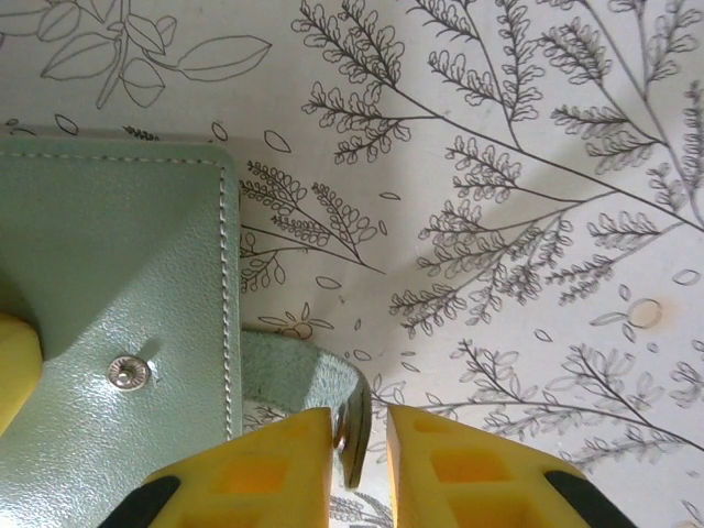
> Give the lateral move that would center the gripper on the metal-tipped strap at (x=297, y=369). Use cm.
The left/right displacement of the metal-tipped strap at (x=297, y=369) relative to the tool tip is 1.7 cm to the left.
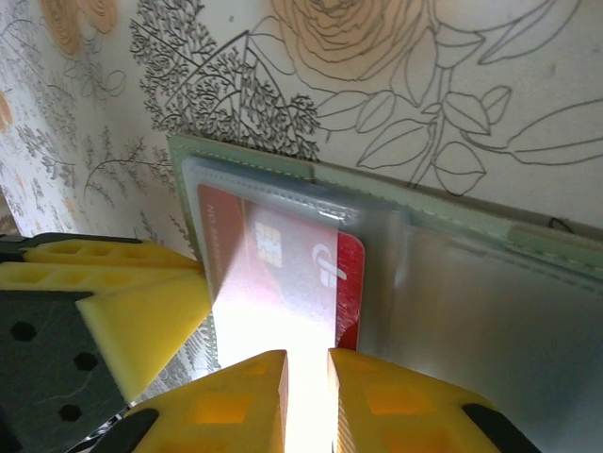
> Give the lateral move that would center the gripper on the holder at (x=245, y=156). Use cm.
The left/right displacement of the holder at (x=245, y=156) relative to the tool tip is 1.8 cm to the left.
